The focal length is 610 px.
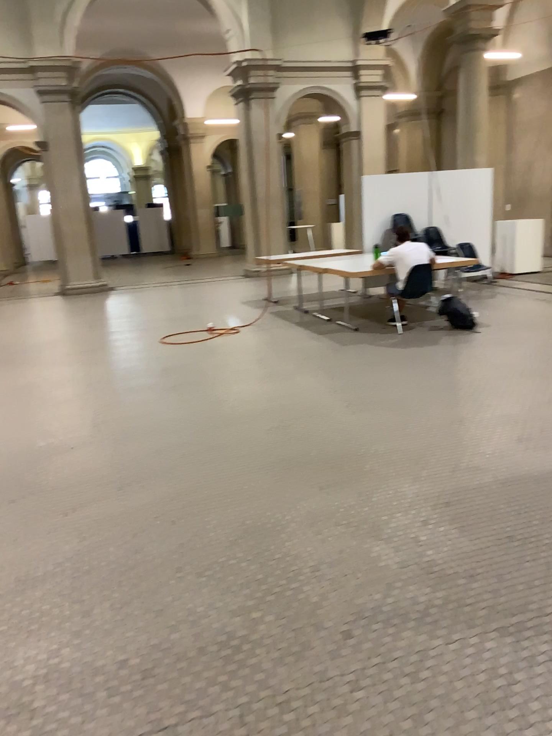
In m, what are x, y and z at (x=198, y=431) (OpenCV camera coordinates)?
(-0.55, 0.51, 4.37)

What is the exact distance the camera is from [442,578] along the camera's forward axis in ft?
8.21

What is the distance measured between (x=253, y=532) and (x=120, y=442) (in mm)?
1625

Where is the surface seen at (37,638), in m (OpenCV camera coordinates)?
(-0.90, 1.06, 2.32)

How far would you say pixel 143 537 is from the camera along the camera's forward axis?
300cm

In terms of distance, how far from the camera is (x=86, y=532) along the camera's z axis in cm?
309

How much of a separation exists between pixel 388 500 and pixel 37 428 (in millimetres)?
2803

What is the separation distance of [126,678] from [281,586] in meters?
0.71

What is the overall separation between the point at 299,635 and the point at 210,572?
58 cm

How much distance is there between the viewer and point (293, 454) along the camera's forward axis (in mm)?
3871

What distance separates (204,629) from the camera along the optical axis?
7.53 ft

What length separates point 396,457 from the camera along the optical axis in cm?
373

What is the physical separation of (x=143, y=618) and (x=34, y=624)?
434 millimetres

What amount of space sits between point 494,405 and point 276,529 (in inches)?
87.4

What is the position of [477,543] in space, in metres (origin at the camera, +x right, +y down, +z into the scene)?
(0.91, 0.82, 2.74)

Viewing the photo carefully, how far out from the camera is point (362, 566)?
2.62 meters

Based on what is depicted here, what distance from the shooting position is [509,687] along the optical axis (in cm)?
193

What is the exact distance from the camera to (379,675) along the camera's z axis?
2.01 meters
